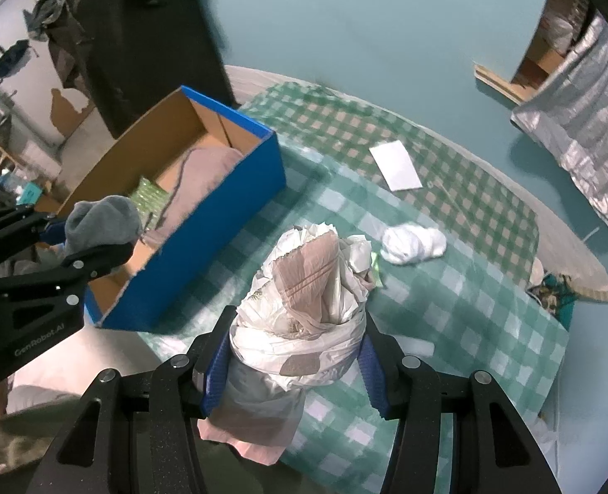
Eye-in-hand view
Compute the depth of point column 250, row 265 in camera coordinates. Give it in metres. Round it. 0.34
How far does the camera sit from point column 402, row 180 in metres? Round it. 0.74
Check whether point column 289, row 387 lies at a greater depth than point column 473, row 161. no
